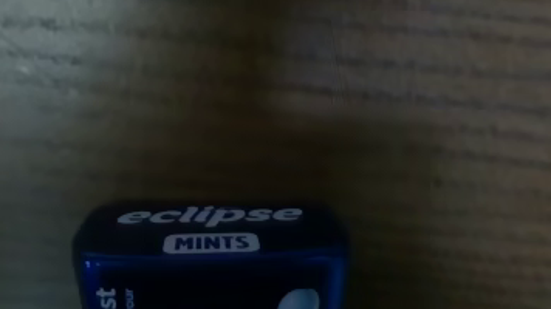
At what distance from the camera does the spot at <379, 241> appear?
Answer:
9.3 cm
depth check: the spot at <115, 226> vs the spot at <531, 192>, which is farther
Answer:
the spot at <531, 192>
What is the depth value of the spot at <181, 139>?
Answer:
8.5 cm
What depth does the camera see the spot at <167, 22> at?
Answer:
8.1 cm
How far from the camera would you say the spot at <313, 172> is?
Answer:
8.9 cm
The spot at <17, 235> is how far from the camera?
Answer:
8.5 cm
Report the point-to-point distance between the spot at <167, 22> and the spot at <379, 241>.
Answer:
5.3 cm
